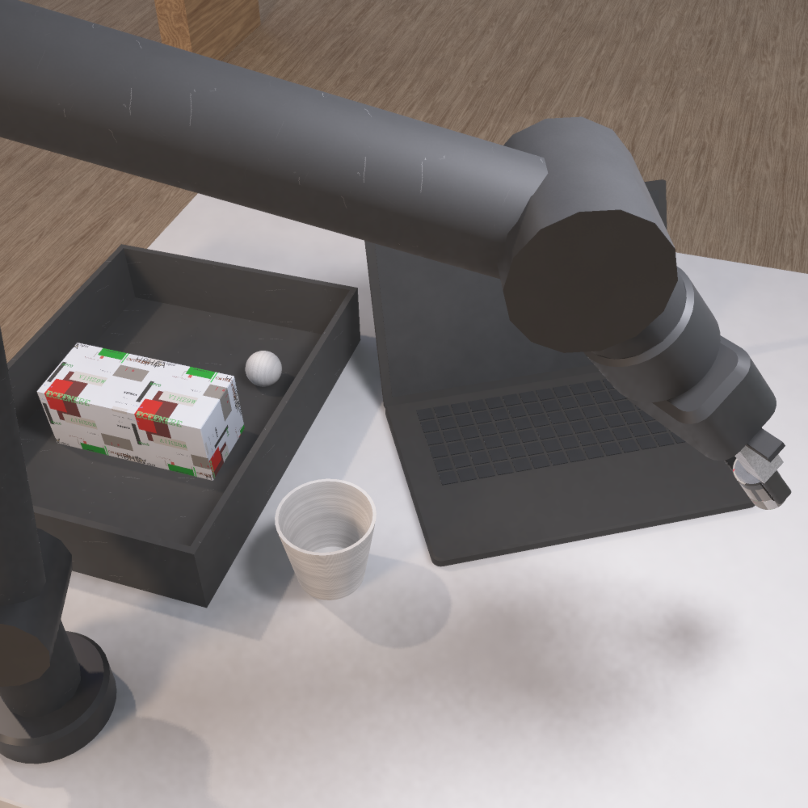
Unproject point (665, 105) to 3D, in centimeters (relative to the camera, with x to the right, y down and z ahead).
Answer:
(81.3, -92.9, 313.7)

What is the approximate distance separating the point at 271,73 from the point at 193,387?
2600 millimetres

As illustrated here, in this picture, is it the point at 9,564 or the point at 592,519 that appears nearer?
the point at 9,564

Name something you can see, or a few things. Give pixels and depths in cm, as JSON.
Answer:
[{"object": "cup", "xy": [326, 529], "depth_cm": 93.3}]

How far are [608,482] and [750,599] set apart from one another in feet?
0.562

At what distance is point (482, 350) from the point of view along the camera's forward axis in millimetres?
1078

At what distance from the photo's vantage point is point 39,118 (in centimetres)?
44.2

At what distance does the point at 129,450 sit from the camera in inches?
40.20

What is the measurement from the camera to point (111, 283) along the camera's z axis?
1186 mm

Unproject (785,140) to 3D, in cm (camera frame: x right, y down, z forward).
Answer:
(112.1, -77.5, 296.2)

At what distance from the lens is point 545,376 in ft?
3.616

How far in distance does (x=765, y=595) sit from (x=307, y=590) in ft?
1.344

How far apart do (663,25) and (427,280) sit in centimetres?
297.5

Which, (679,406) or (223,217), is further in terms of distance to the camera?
(223,217)

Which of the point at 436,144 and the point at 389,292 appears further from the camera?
the point at 389,292

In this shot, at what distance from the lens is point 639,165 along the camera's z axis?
9.399ft

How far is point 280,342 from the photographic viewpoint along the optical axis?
1.174m

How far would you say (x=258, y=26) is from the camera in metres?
3.632
